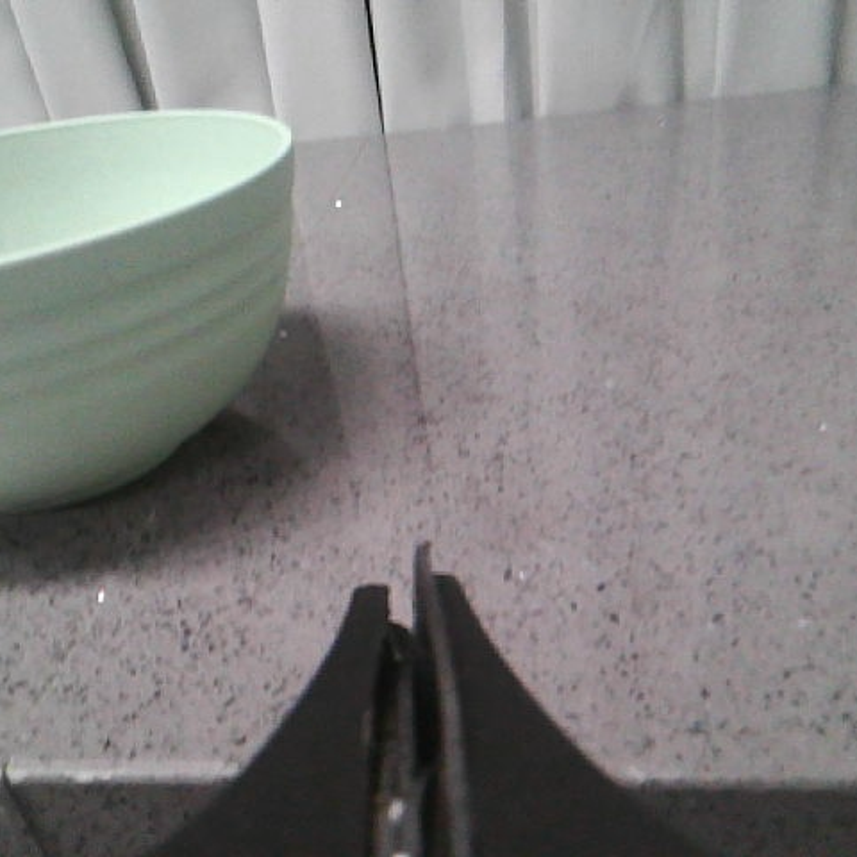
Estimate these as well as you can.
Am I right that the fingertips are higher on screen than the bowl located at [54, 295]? no
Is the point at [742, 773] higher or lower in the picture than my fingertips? lower
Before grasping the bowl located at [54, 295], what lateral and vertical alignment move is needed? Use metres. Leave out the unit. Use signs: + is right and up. -0.083, 0.023
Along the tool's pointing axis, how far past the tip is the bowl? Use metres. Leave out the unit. 0.104
